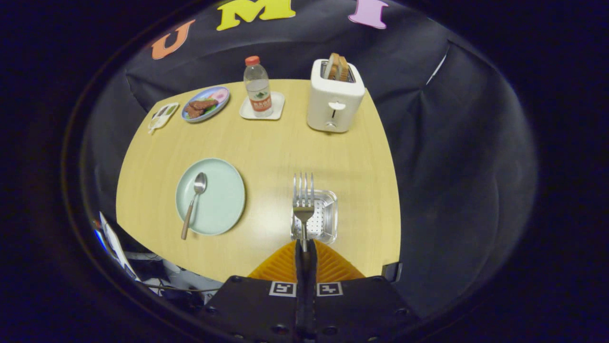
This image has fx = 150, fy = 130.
Measured from the camera, the farther of the spot at pixel x=196, y=100 and the white toaster at pixel x=333, y=102 is the spot at pixel x=196, y=100.
The z-distance from the camera to the pale green plate at pixel x=223, y=200 is 32.5 centimetres.
The real-world distance between the spoon at pixel x=200, y=183 and the pale green plate at pixel x=223, y=200 is approximately 8.5 centimetres.
As the crow flies, the spot at pixel x=229, y=266 to the white toaster at pixel x=333, y=102 is 49.7 centimetres.
The direct distance between the spot at pixel x=338, y=145 and the spot at pixel x=328, y=183 works out to 13.2 centimetres.
The image puts the spoon at pixel x=200, y=183 at a depth of 32.9 centimetres.
The spot at pixel x=328, y=183 lies at roughly 36.3 centimetres from the camera.
Of the spot at pixel x=284, y=73 and the spot at pixel x=318, y=62, the more distant from the viewpoint is the spot at pixel x=284, y=73.
